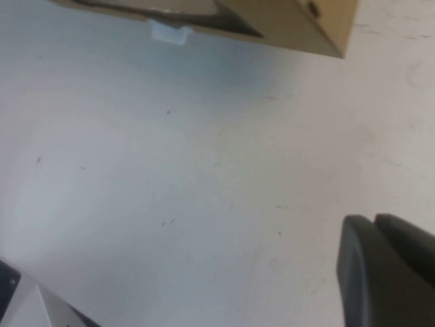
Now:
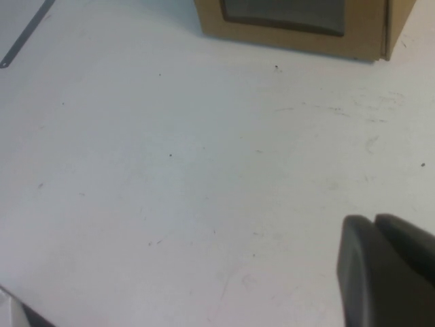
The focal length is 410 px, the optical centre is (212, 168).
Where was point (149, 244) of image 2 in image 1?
[162, 224]
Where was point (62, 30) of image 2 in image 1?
out of view
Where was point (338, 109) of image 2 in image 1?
[370, 26]
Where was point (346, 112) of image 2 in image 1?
[381, 30]
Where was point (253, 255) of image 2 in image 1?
[278, 233]
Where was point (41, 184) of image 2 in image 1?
[38, 159]
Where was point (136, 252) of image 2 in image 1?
[149, 234]
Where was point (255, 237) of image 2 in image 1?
[278, 210]
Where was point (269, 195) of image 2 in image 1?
[290, 156]
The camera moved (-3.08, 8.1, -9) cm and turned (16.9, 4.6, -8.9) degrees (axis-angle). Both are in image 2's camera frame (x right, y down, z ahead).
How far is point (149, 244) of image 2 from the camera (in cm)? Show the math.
Same point in image 1: (162, 224)
Lens distortion: small
Corrected for the turn = (162, 224) rotated by (-16.9, -4.6, 8.9) degrees = (103, 345)
Parallax in y = 345 - 244 = 101 px
Pixels from centre = 345 - 168 = 177 px
Depth = (focal length * move down - pixels from centre * move ahead) / parallax = (410 * 8.1 - 177 * (-9)) / 101 = (3321 - (-1593)) / 101 = 4914 / 101 = 48.7 cm
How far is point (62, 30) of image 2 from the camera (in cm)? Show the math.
Same point in image 1: out of view, so can't triangulate
Depth by eye: about 81.6 cm
